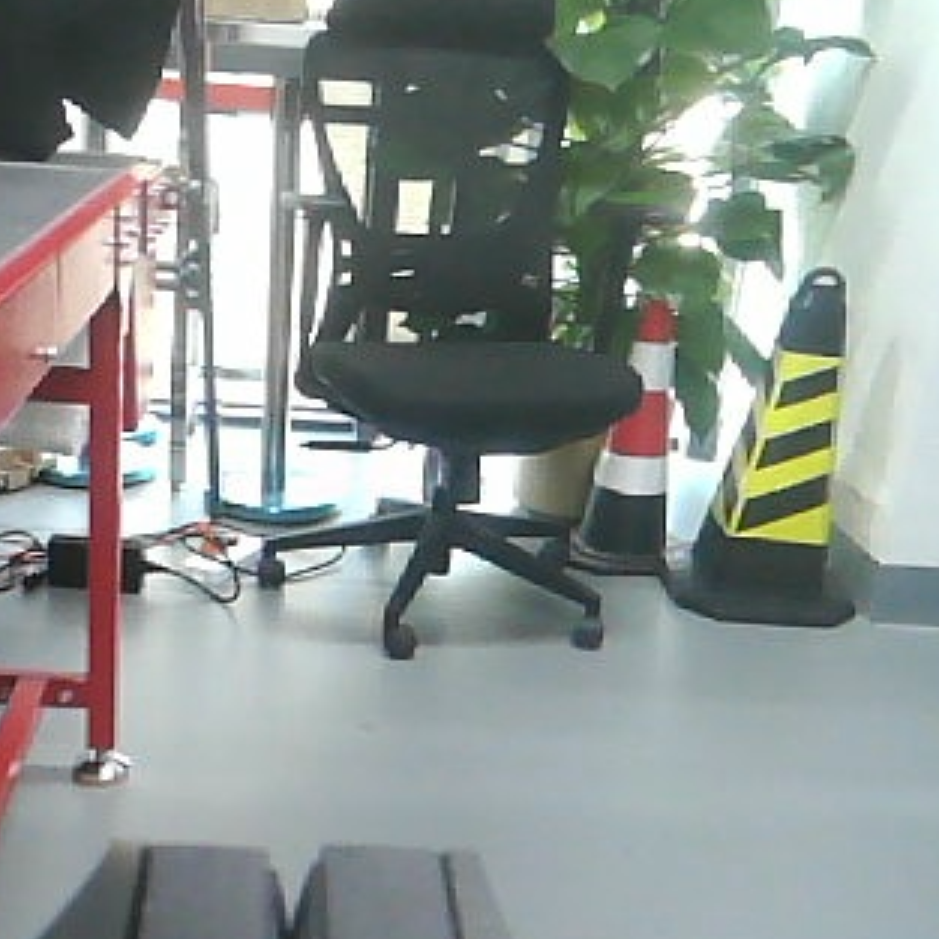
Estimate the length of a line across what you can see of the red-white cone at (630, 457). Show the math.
Physical size ≈ 53.0 cm
Endpoints: (614, 570), (653, 297)
Apparent size = √((653 - 614)² + (570 - 297)²) = 276 px
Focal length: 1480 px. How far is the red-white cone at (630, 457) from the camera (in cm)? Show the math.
Depth = focal length × physical size / apparent size = 1480 × 53.0 / 276 = 284.2 cm
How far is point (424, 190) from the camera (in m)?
2.811
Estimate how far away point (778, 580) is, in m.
2.754
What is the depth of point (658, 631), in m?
2.648
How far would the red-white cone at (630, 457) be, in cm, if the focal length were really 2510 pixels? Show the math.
Depth = focal length × physical size / apparent size = 2510 × 53.0 / 276 = 482.0 cm
